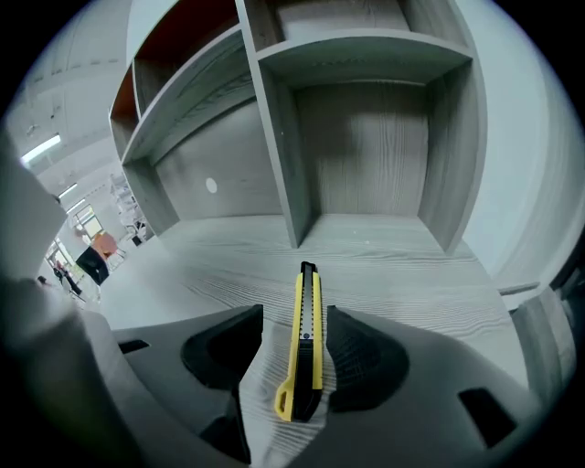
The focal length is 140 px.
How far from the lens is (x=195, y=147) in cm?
30.4

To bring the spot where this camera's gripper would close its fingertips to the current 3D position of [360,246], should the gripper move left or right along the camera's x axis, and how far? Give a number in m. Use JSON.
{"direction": "right", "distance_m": 0.110}

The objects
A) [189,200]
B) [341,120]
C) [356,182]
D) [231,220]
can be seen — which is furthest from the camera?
[189,200]

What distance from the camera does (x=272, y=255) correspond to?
216 millimetres

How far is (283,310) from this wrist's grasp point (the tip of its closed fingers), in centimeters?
3.9

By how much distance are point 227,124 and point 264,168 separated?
14.3 centimetres

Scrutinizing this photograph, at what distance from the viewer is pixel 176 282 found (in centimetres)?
20.2

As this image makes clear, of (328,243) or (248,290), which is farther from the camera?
(328,243)

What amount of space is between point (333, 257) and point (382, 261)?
0.220ft

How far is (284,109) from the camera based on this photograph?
15.0cm

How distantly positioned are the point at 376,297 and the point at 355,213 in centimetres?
20.5

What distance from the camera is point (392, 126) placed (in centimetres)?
16.7

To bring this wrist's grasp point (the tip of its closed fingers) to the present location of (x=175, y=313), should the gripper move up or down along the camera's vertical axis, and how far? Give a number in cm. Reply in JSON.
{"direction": "down", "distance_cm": 5.7}

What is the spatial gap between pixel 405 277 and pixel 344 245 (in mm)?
96

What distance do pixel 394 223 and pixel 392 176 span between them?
3.55 inches

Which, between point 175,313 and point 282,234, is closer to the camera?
point 175,313

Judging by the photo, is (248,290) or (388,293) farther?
(248,290)

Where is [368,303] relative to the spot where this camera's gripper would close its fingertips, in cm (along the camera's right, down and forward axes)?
(8.5, 1.5, 1.6)

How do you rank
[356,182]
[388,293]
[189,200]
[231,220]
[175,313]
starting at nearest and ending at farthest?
[388,293] < [175,313] < [356,182] < [231,220] < [189,200]

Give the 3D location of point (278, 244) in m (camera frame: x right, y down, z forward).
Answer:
(-0.024, 0.013, 0.238)

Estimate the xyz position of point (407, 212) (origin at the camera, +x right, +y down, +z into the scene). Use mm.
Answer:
(244, -52, 240)

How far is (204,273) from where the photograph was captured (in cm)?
21.0

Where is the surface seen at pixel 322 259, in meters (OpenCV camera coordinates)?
(0.042, 0.031, 0.189)

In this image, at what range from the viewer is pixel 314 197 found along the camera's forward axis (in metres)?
0.295

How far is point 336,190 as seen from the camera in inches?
10.71

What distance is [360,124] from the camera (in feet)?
0.610

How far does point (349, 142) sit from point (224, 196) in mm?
356
